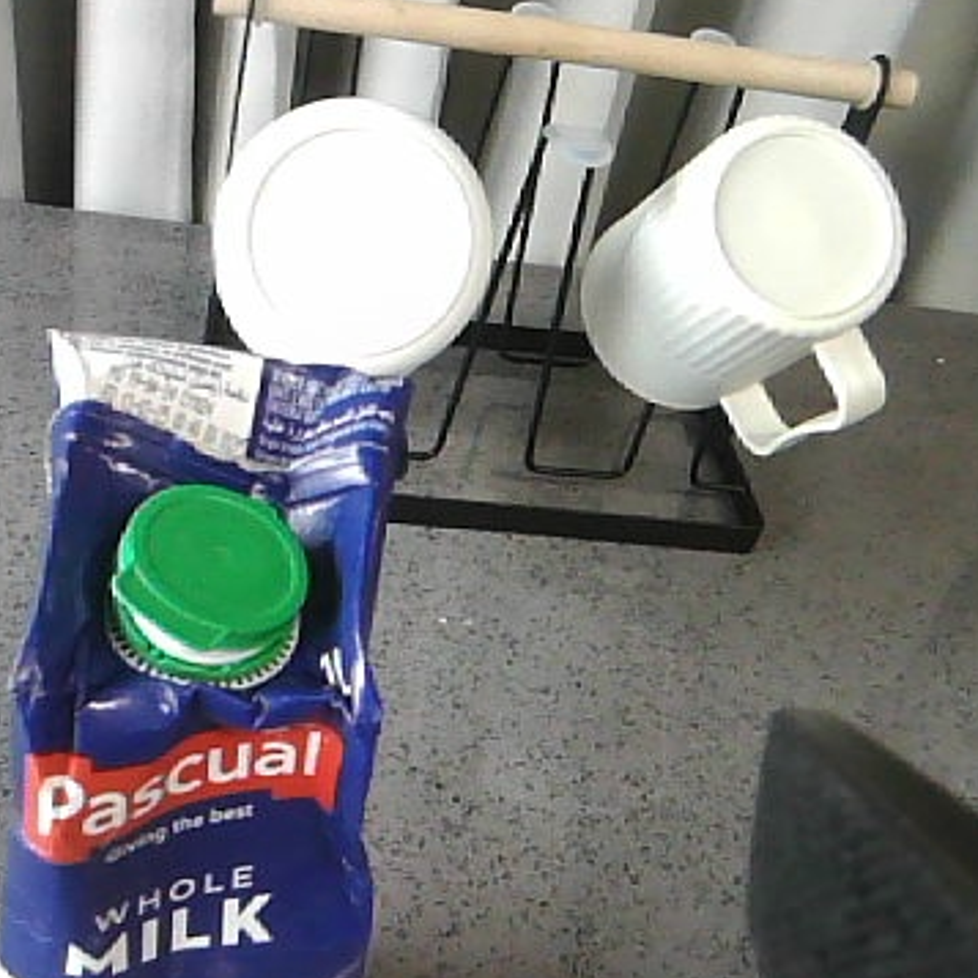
Prompt: Which of these is longer in real life, the cup or the round green cap seen at <212, 582>?
Response: cup

Prompt: With the round green cap seen at <212, 582> as the goal, is the required motion of the cup to the left or to the right in the image?
Response: left

Prompt: For reaching the cup, does the round green cap seen at <212, 582> go up or down in the picture?
Response: up

Prompt: When the cup is moved over to the round green cap seen at <212, 582>, does it end up farther from the camera or closer to it?
Response: closer

